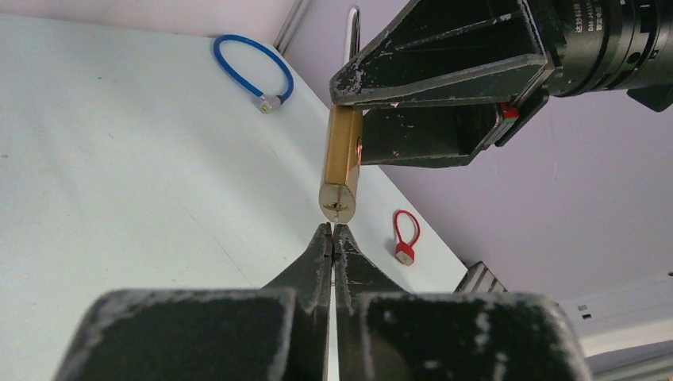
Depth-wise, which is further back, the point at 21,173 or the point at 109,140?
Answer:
The point at 109,140
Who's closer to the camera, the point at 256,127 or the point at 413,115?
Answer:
The point at 413,115
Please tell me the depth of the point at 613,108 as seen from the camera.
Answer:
554 mm
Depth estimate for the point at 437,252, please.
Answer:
680 mm
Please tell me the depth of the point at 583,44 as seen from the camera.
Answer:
161 mm
